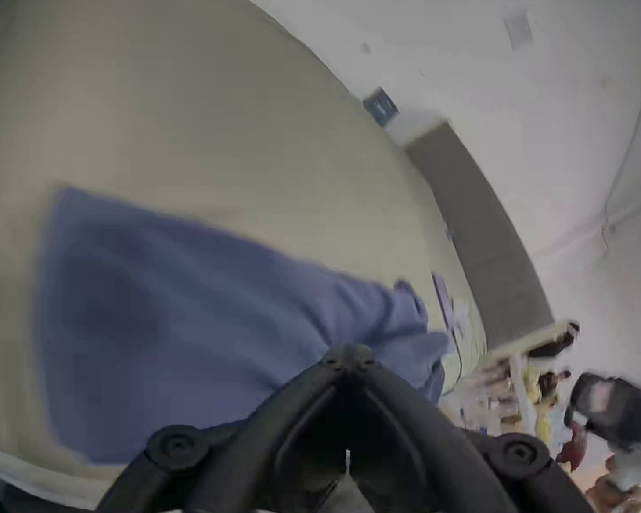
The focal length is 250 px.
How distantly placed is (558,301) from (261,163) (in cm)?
585.8

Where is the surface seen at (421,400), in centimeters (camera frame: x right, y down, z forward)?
(3.0, 4.5, 6.4)

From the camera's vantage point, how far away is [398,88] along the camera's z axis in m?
1.009

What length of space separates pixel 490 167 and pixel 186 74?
2.049m

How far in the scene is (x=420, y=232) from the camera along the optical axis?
2.284 feet

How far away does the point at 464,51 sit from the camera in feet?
2.587

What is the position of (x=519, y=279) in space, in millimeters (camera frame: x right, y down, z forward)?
(731, 99, 724)

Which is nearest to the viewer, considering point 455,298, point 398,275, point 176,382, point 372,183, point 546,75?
point 176,382

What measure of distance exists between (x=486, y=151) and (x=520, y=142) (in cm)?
31.7

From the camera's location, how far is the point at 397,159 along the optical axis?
93.3 cm

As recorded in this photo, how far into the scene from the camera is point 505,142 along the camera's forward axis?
1.316 meters

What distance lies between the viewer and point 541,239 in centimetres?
302.3

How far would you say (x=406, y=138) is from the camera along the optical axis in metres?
1.295

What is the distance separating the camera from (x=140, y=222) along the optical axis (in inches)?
5.41

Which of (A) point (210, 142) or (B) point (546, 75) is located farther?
(B) point (546, 75)

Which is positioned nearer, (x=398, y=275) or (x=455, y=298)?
(x=398, y=275)

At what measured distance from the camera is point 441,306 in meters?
0.609

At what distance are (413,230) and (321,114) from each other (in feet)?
1.287

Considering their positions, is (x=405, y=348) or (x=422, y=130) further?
(x=422, y=130)

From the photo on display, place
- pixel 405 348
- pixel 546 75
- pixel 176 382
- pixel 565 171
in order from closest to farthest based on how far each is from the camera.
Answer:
pixel 176 382
pixel 405 348
pixel 546 75
pixel 565 171

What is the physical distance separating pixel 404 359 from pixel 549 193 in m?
3.054

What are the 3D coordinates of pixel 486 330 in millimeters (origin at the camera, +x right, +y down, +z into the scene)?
(601, 284, 757)

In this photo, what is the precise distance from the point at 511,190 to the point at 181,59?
8.445 ft
